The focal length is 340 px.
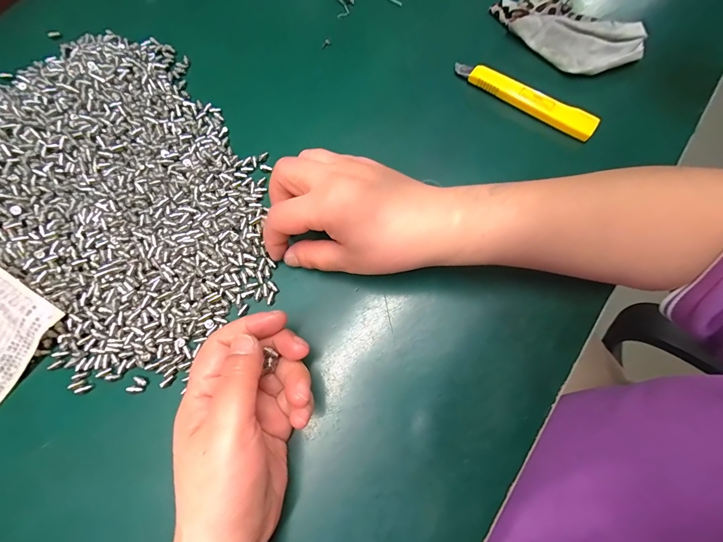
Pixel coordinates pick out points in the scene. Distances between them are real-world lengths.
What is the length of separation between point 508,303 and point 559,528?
13.7 centimetres

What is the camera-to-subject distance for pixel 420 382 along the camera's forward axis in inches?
9.26

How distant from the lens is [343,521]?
211mm

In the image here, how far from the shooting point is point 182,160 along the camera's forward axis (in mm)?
282

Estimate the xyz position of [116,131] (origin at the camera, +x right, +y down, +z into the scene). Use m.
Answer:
(-0.205, -0.117, 0.287)

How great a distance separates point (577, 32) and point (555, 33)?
0.69 inches

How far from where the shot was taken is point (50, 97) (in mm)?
282

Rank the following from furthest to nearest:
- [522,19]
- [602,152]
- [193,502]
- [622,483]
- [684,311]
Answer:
[602,152], [522,19], [684,311], [622,483], [193,502]

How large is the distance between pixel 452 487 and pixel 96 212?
0.327 meters

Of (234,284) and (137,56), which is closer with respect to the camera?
(234,284)

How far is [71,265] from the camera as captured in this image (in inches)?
10.14

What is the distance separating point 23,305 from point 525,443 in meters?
0.346

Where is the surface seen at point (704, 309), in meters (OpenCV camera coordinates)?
(0.216, 0.024, 0.216)

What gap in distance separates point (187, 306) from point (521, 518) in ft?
0.875

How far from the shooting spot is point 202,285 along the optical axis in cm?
25.2

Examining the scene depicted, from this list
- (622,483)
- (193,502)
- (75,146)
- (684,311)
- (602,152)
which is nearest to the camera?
(193,502)

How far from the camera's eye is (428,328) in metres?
0.244

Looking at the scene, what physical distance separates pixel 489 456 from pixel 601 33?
1.182 feet

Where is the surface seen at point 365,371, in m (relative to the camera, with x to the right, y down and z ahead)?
(0.003, 0.070, 0.239)

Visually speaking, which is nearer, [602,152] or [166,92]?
[166,92]

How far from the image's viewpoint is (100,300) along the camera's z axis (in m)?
0.245

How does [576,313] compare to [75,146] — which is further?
[75,146]

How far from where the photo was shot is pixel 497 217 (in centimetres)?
20.5
